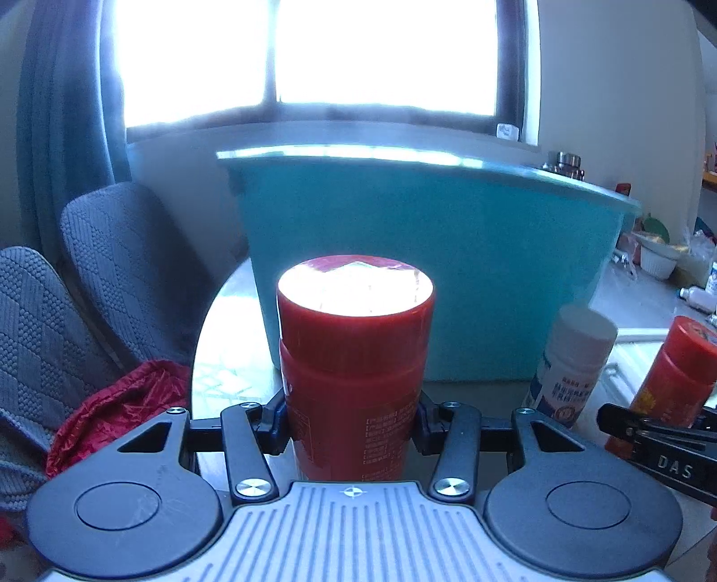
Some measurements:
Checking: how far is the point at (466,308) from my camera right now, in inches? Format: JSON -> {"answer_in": 9.2}
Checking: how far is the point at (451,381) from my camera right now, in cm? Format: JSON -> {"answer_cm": 27.3}
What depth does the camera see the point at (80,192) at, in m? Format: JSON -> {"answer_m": 0.622}
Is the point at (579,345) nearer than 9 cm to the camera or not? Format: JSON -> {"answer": false}
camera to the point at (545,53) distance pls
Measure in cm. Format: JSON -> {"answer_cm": 59.1}
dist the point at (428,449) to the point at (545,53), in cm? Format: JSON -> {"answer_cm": 100.3}
